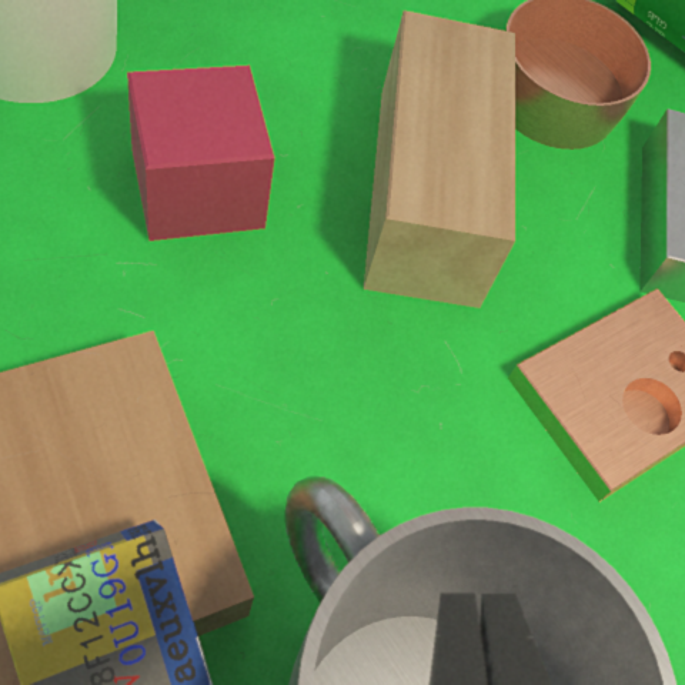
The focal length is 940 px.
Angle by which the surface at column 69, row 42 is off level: 87 degrees
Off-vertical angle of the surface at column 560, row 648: 3 degrees
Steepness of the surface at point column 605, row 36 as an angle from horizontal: 86 degrees
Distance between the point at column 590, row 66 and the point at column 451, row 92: 10.6 cm
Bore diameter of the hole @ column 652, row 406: 2.2 cm
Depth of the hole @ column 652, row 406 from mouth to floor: 1.0 cm
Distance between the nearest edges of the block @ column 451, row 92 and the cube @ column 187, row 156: 3.8 cm
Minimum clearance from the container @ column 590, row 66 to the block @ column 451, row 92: 0.5 cm
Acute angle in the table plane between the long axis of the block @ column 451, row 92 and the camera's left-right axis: 85 degrees
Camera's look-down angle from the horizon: 60 degrees
